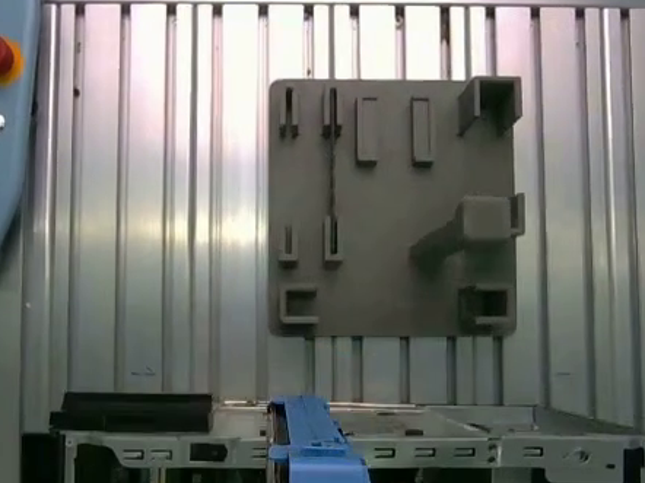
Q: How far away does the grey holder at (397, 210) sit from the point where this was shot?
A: The camera sees the grey holder at (397, 210) at a depth of 48.4cm.
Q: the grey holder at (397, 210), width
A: The true width of the grey holder at (397, 210) is 20.1cm.
